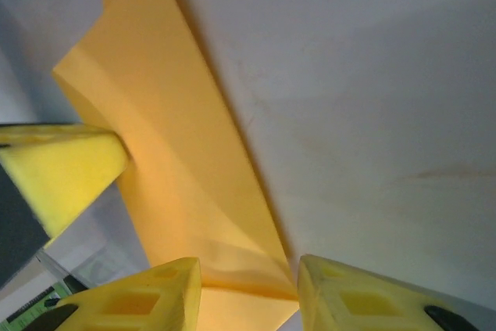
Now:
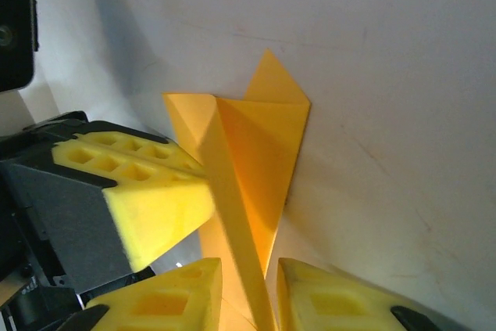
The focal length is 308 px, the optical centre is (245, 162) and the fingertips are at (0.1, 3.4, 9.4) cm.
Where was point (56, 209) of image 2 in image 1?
out of view
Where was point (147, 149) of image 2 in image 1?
[48, 129]
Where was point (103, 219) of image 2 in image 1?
[3, 185]
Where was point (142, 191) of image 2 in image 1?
[38, 148]
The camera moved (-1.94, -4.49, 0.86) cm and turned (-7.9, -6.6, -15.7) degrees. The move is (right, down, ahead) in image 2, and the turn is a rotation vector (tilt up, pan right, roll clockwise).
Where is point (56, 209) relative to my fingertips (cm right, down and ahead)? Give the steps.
Match in image 1: out of view, so can't triangulate
Depth ~ 10.7 cm
Right of the camera = (x - centre x) * depth / focal length = (56 - 245) * 10.7 / 308 = -6.6 cm
Down from the camera = (y - centre y) * depth / focal length = (209 - 162) * 10.7 / 308 = 1.6 cm
Offset = (right, down, depth) - fingertips = (-6.6, 1.6, 10.7) - (0.1, 3.4, 9.4) = (-6.7, -1.8, 1.3) cm
Between the fingers? no
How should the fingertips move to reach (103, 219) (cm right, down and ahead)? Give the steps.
Match in image 1: (3, 185)
Lens distortion: small
With the camera's turn undone = (3, 185) rotated by (7.9, 6.6, 15.7) degrees = (61, 85)
Parallax in y = 85 - 219 = -134 px
Pixels from centre = 85 - 162 = -77 px
Depth = (focal length * move down - pixels from centre * move ahead) / parallax = (308 * (-4.49) - (-77) * 0.86) / (-134) = (-1382.92 - (-66.22)) / (-134) = -1316.7 / (-134) = 9.8 cm
Right of the camera = (x - centre x) * depth / focal length = (103 - 245) * 9.8 / 308 = -4.5 cm
Down from the camera = (y - centre y) * depth / focal length = (219 - 162) * 9.8 / 308 = 1.8 cm
Offset = (right, down, depth) - fingertips = (-4.5, 1.8, 9.8) - (0.1, 3.4, 9.4) = (-4.6, -1.6, 0.4) cm
Between the fingers? maybe
